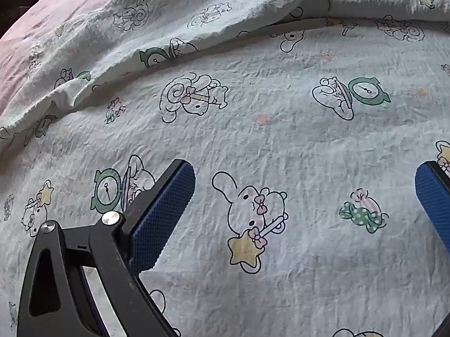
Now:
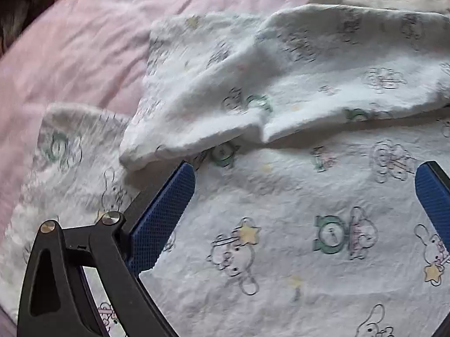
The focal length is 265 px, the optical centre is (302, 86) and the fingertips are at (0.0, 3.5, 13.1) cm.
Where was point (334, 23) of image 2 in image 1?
out of view
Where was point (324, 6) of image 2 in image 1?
out of view
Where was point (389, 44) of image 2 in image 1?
out of view
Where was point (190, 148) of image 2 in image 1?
[19, 124]
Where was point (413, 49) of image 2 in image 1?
out of view
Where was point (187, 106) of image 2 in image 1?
[26, 94]
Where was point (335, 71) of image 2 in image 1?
[163, 26]
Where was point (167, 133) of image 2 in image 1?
[7, 118]
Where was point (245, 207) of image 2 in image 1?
[49, 170]
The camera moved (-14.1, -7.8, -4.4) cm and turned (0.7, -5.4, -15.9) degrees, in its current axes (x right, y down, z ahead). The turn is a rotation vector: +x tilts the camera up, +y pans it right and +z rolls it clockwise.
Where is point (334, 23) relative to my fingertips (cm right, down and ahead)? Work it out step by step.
Match in image 1: out of view, so can't triangulate
Depth by eye ≈ 32.7 cm
Right of the camera = (x - centre x) · depth / focal length = (334 - 302) · 32.7 / 265 = 3.9 cm
Down from the camera = (y - centre y) · depth / focal length = (23 - 86) · 32.7 / 265 = -7.8 cm
From the fingertips = (right, down, depth) - fingertips = (3.9, -7.8, 32.7) - (0.0, 3.5, 13.1) = (3.9, -11.3, 19.6) cm
Would closing now pinch that exact spot? no
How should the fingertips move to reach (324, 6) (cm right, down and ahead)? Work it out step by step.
Match in image 1: out of view, so can't triangulate
Depth by eye ≈ 32.8 cm
Right of the camera ≈ 2.8 cm
Down from the camera ≈ -10.3 cm
From the fingertips = (right, down, depth) - fingertips = (2.8, -10.3, 32.8) - (0.0, 3.5, 13.1) = (2.8, -13.8, 19.7) cm
Would closing now pinch that exact spot? no
